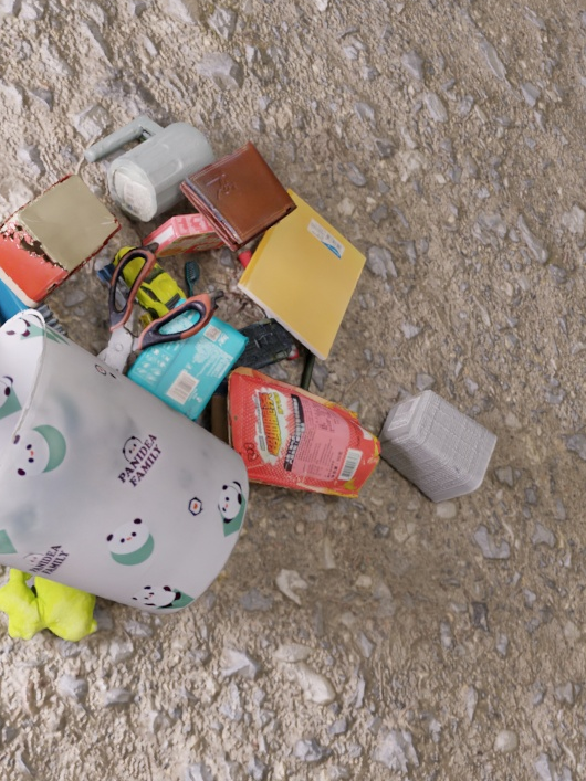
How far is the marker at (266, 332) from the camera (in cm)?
125.0
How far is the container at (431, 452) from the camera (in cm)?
127.6
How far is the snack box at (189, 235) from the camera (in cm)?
119.9
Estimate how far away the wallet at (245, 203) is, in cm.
116.7
